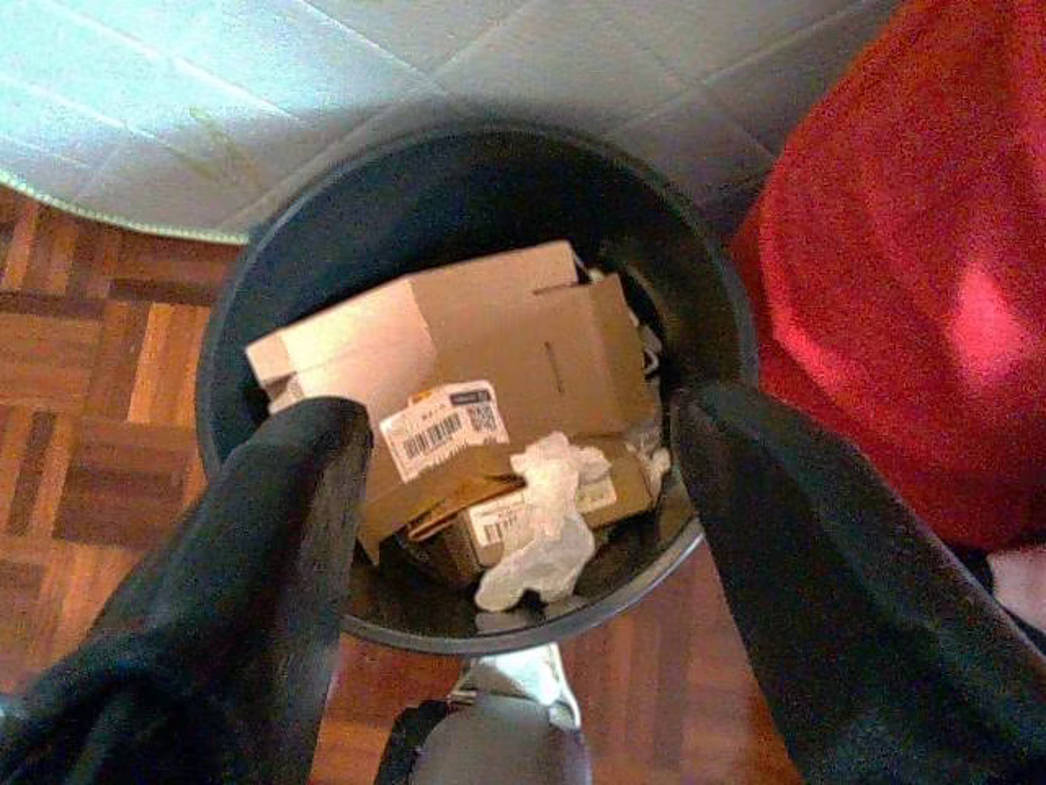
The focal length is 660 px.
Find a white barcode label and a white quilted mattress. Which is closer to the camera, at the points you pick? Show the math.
White barcode label: pixel (443, 429), depth ≈ 44.1 cm
White quilted mattress: pixel (329, 84), depth ≈ 38.3 cm
Comparison: 38.3 < 44.1
Closer: white quilted mattress
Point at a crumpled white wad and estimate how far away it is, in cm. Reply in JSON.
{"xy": [540, 515], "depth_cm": 40.6}
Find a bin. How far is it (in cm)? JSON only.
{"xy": [263, 278], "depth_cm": 40.3}
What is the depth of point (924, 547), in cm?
6.1
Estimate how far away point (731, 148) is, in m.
0.402
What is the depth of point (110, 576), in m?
0.655
